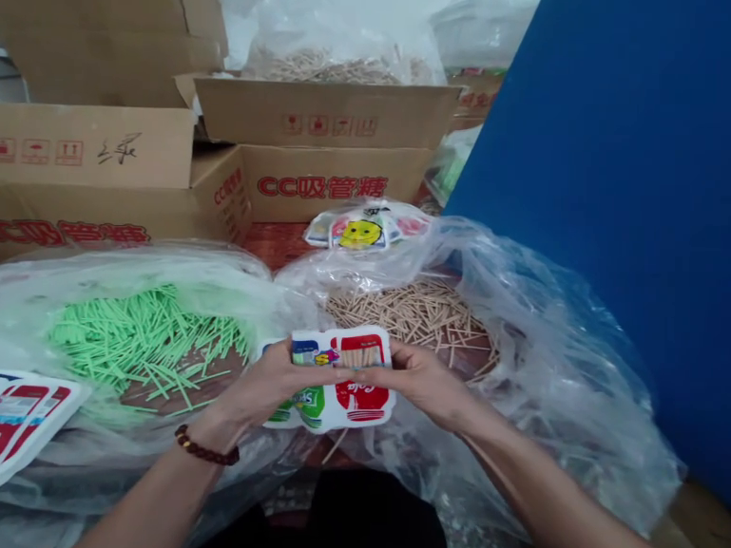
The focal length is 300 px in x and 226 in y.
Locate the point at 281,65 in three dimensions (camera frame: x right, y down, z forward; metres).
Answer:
(-0.148, -0.495, 0.494)

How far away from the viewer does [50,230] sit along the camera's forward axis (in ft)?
1.279

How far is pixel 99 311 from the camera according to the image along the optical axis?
0.403 metres

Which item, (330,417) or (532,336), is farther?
(532,336)

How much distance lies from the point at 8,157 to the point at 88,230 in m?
0.152

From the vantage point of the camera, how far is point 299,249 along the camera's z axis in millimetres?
686

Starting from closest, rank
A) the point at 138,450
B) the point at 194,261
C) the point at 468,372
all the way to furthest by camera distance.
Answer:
1. the point at 138,450
2. the point at 194,261
3. the point at 468,372

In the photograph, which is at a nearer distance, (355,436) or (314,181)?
(355,436)

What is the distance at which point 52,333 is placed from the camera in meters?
0.357

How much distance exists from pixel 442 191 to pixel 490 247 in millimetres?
348

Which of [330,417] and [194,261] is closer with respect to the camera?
[330,417]

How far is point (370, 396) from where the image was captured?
12.12 inches

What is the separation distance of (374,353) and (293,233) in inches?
20.79

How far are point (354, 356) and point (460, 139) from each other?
0.670m

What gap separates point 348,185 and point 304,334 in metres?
0.540

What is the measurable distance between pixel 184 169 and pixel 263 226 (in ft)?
1.298

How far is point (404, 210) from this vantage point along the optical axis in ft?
2.181

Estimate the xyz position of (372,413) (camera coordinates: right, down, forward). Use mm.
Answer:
(4, 186, 315)

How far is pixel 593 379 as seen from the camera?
1.386ft

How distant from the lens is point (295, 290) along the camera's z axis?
0.424m

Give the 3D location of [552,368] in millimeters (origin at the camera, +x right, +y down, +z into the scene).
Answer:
(228, 158, 439)

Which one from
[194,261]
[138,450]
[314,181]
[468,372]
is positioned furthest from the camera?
[314,181]

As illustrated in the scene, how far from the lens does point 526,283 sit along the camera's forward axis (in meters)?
0.489
